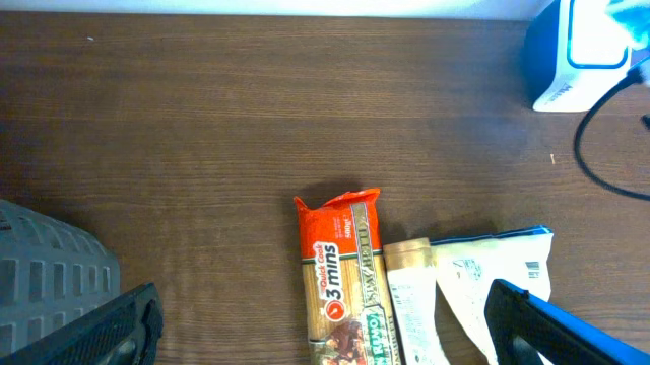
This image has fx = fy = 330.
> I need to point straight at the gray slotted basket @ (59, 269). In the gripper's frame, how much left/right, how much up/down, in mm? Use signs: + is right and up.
(-193, -88)
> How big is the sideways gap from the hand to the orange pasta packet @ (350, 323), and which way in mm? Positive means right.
+24
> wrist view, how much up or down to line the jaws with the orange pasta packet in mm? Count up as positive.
-185
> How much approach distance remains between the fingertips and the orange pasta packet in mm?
151
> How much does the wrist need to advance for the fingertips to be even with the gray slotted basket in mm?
114
